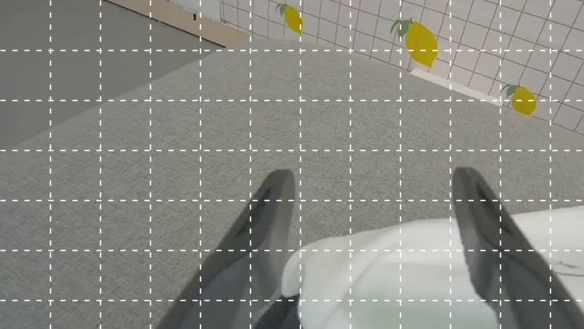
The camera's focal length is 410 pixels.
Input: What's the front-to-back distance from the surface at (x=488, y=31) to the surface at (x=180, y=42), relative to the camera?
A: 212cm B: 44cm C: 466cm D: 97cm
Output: B
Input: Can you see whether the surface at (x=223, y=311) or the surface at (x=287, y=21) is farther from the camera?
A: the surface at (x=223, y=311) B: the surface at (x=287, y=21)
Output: B
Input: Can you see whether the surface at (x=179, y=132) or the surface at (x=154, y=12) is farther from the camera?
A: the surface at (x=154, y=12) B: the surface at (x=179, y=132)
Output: A
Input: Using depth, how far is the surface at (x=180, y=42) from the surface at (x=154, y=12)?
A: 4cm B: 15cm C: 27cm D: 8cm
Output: B
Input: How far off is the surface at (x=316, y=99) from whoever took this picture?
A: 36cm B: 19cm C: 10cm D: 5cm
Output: A
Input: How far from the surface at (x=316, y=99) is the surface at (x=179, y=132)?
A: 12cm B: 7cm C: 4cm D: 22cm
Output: A
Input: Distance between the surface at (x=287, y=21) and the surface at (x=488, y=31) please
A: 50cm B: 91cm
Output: A
